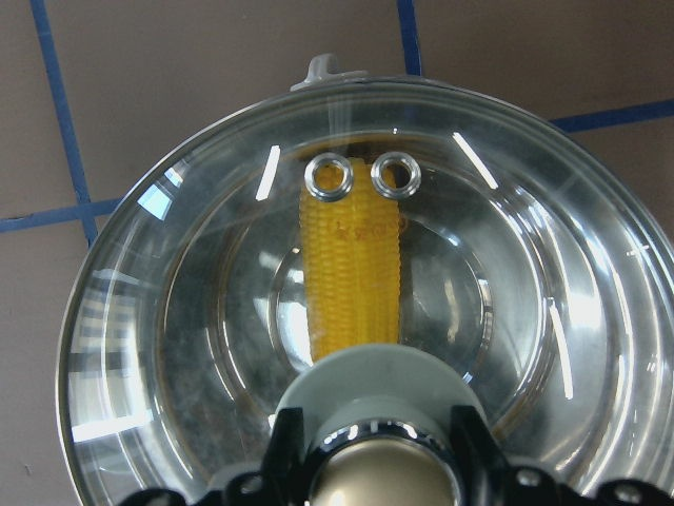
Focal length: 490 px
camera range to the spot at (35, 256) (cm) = 35.4
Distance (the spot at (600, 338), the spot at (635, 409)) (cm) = 3.2
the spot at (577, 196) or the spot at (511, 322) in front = spot at (577, 196)
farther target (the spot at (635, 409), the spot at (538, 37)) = spot at (538, 37)
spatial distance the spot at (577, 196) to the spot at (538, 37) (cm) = 15.4
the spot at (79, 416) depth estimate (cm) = 19.3
